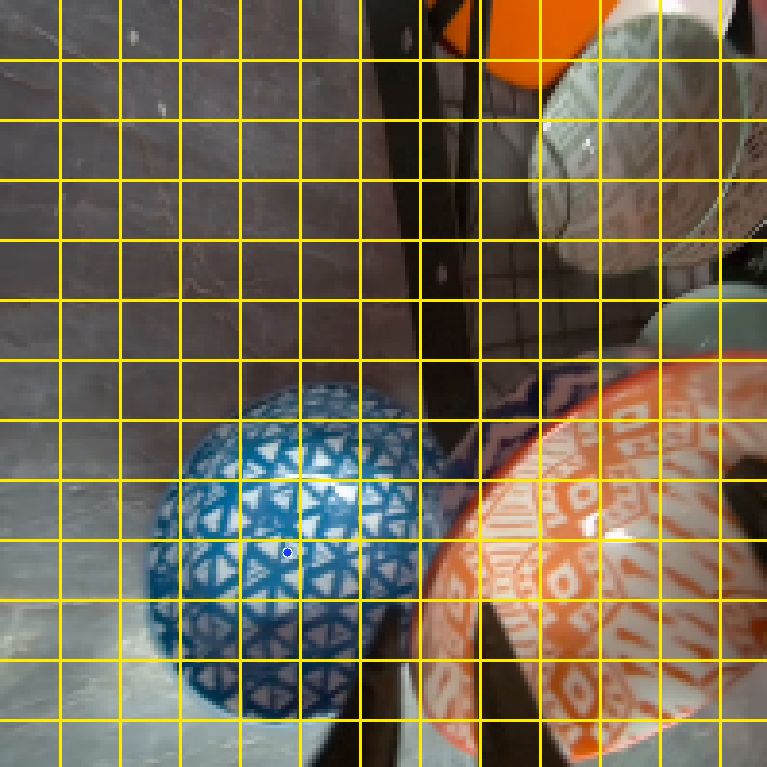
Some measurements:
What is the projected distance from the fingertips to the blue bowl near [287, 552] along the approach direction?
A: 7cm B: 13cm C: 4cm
A

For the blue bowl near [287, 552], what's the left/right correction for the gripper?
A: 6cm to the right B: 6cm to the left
B

